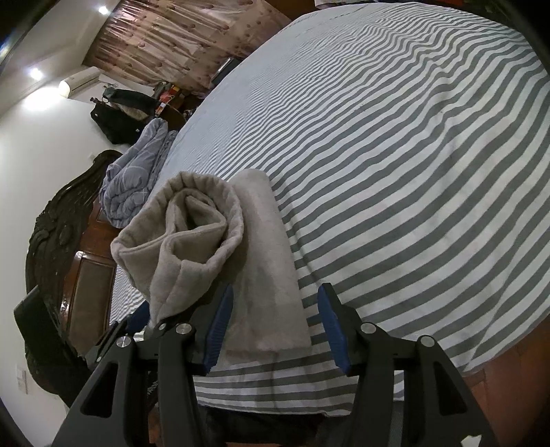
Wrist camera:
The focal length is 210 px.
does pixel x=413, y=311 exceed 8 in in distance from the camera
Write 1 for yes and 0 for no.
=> 0
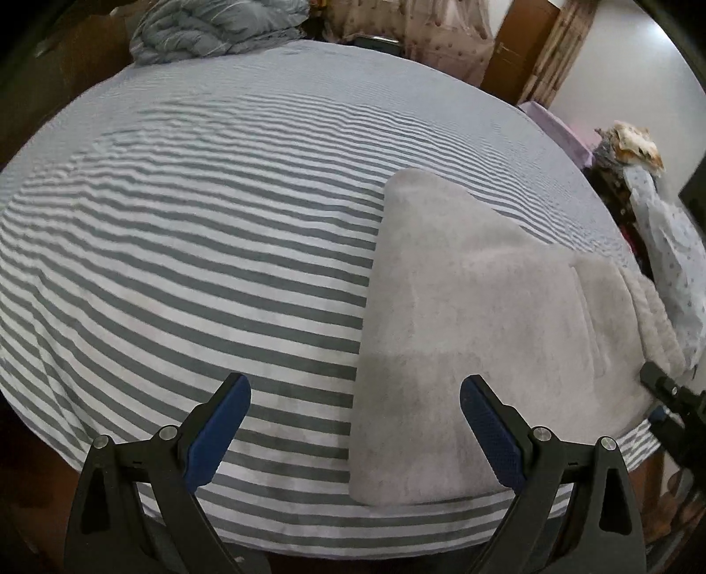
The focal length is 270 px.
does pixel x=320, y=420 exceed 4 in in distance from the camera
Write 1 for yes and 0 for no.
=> 1
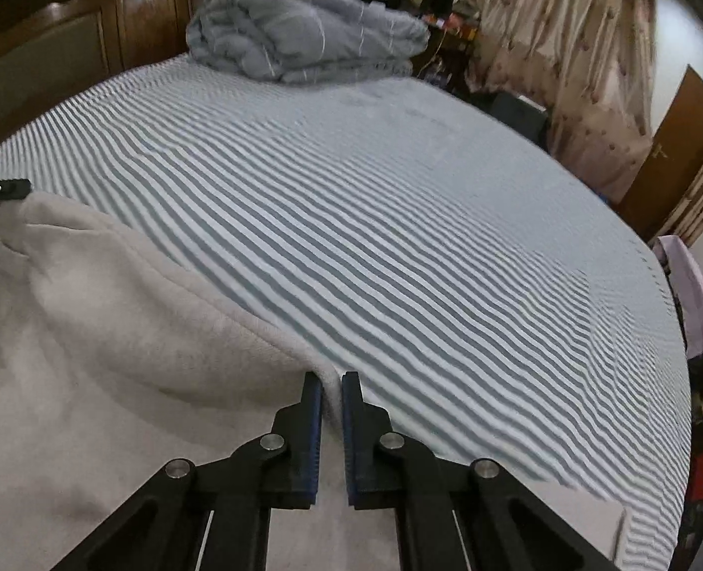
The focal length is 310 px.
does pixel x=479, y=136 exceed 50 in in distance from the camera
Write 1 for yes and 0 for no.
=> 0
